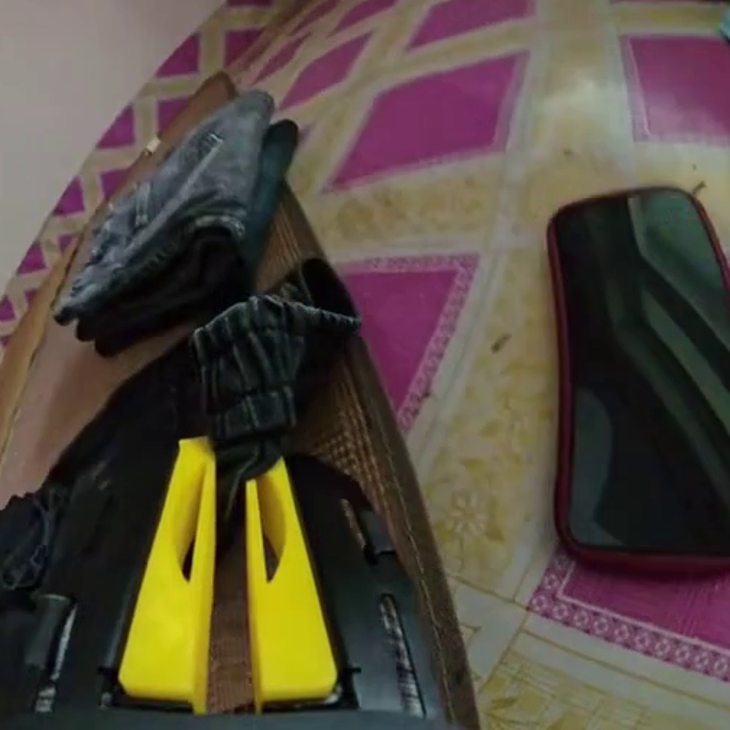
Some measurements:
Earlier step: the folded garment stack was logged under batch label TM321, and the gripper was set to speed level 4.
What's the distance to the surface at (305,152) from the camera position? About 57.2 centimeters.
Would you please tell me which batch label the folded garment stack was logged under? Batch label TM321
Range to the pink-and-yellow floor at (437,112)? About 44.4 centimeters.
Depth of the surface at (373,86) from the viewer? About 57.2 centimeters.
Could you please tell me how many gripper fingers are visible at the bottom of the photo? There are two gripper fingers visible.
Does the surface at (375,349) or the surface at (583,393) sit farther from the camera? The surface at (375,349).
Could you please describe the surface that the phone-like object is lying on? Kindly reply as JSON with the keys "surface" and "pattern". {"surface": "patterned floor or floor covering", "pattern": "pink and yellowish geometric shapes"}
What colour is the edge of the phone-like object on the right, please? Dark red or maroon
